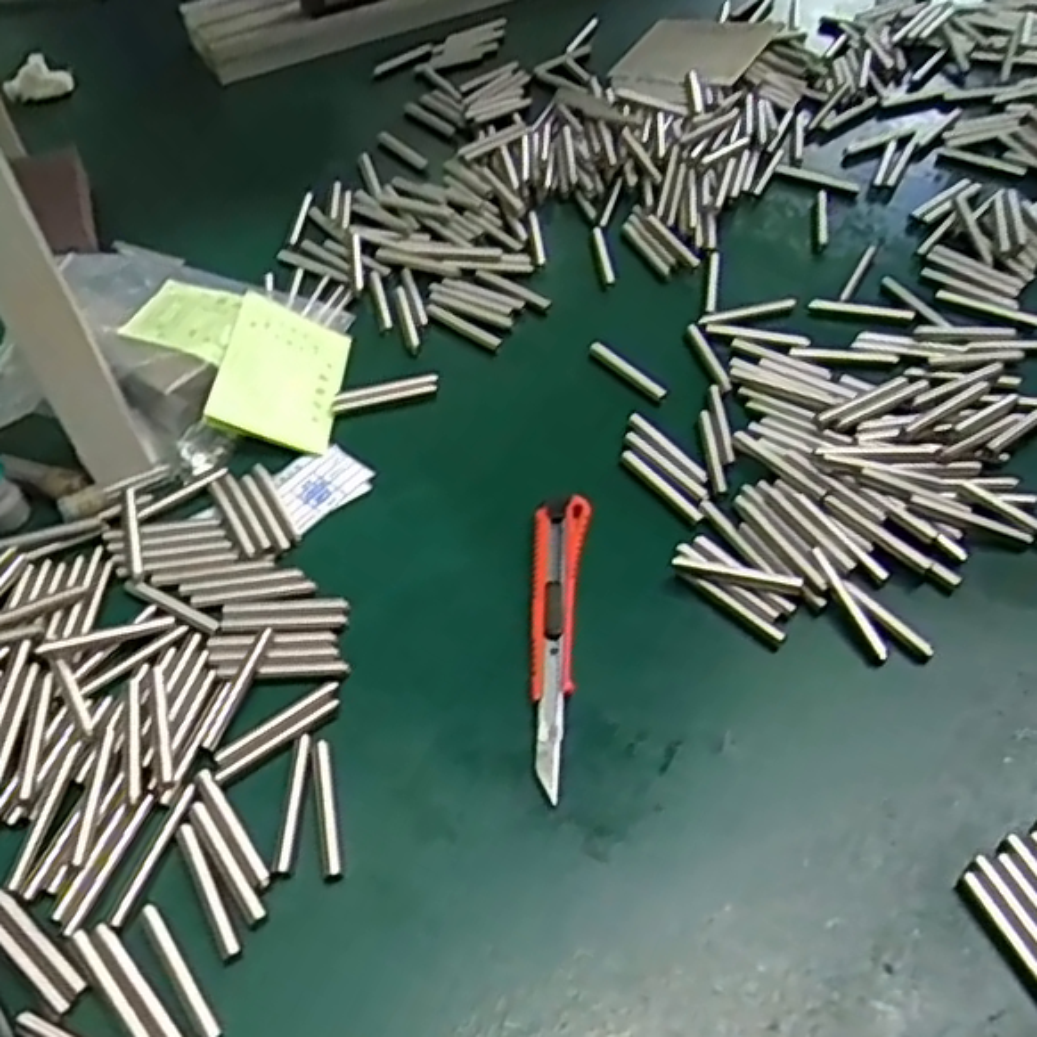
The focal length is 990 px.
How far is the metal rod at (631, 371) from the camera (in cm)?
55.0
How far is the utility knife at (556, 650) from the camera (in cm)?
44.1
